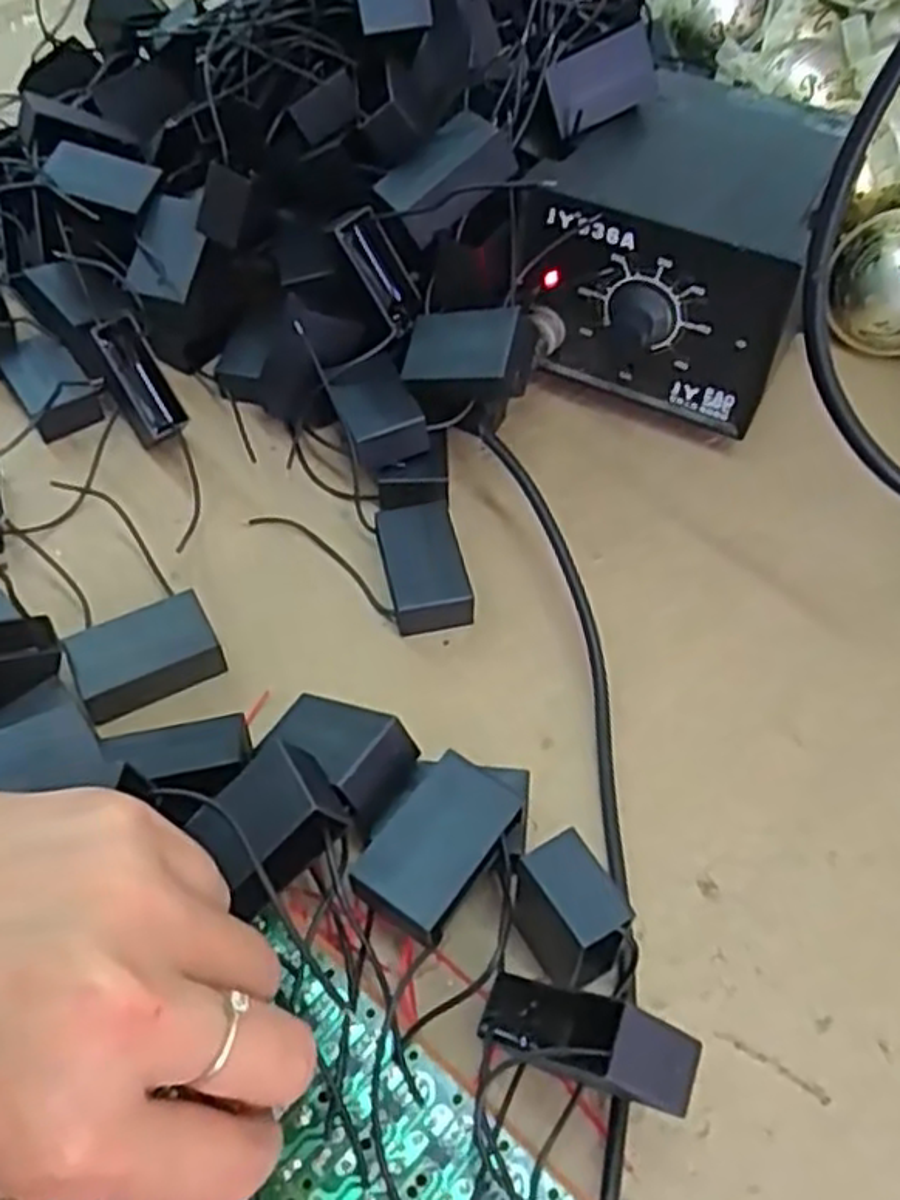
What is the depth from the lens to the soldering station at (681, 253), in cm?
41.3
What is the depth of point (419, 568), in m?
0.348
